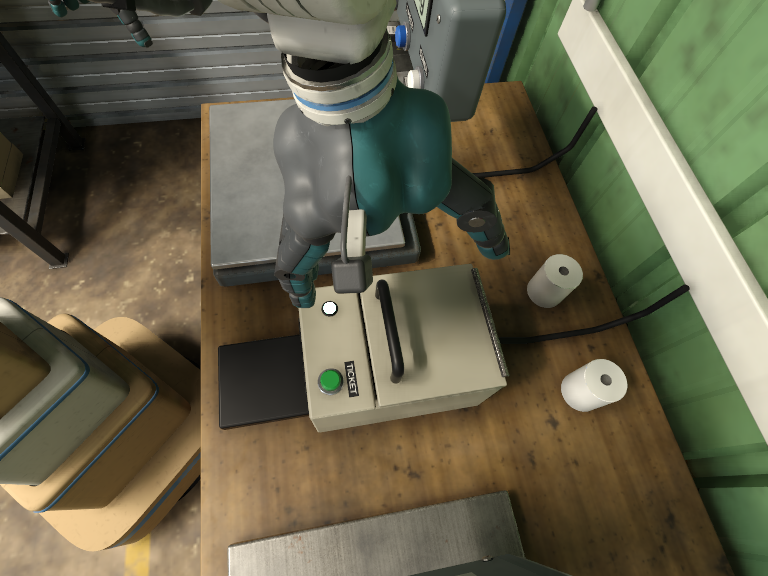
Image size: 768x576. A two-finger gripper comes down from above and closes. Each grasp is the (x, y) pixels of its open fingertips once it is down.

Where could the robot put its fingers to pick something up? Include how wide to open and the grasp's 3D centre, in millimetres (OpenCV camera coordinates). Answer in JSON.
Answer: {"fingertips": [[534, 264], [575, 297]], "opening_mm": 80, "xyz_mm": [272, -12, 696]}

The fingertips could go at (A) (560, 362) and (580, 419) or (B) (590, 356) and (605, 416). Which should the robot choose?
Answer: B

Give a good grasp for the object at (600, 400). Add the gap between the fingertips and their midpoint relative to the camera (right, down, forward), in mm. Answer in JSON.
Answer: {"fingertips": [[578, 359], [610, 412]], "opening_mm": 81, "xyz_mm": [301, 140, 626]}

